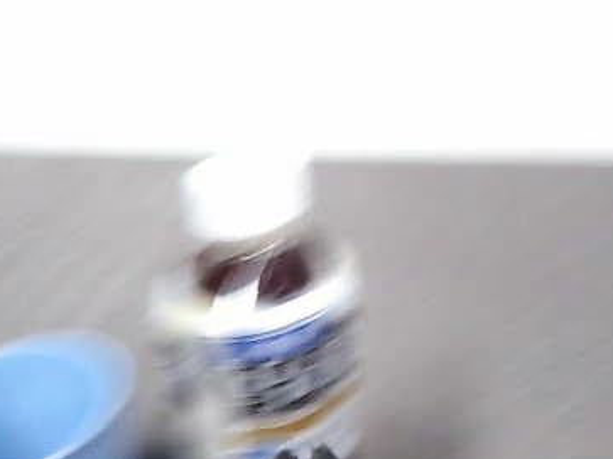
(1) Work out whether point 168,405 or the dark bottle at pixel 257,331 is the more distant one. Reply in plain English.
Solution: In this photo, of point 168,405 and the dark bottle at pixel 257,331, the more distant one is point 168,405.
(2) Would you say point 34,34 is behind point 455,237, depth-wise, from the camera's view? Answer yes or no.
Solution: yes
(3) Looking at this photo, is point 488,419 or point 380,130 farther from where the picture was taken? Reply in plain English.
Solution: For point 488,419 versus point 380,130, the deeper object is point 380,130.
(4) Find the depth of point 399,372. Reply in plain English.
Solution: From the viewpoint of this photo, point 399,372 is 45.4 centimetres away.
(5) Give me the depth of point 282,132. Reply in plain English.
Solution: The distance from the camera to point 282,132 is 75.4 centimetres.
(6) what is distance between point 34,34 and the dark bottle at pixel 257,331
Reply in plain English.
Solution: In the real scene, point 34,34 and the dark bottle at pixel 257,331 are separated by 60.8 centimetres, point to point.
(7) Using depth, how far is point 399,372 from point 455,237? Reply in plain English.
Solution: As the crow flies, point 399,372 to point 455,237 is 16.6 centimetres.
